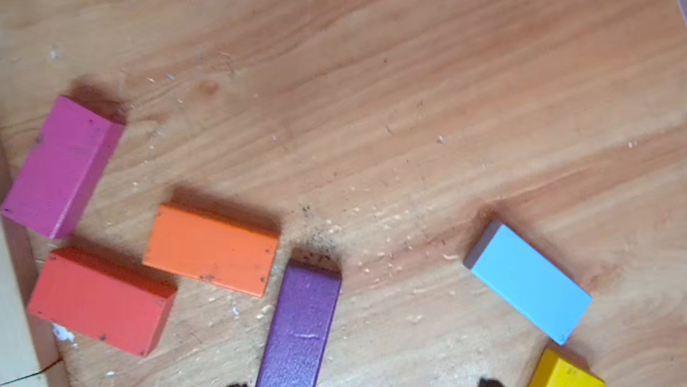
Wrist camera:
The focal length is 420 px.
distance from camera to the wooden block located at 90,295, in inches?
8.1
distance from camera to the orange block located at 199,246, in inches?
8.3
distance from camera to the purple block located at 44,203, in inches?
8.1
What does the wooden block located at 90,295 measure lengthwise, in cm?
6.3
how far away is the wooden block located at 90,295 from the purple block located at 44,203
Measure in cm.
4.7
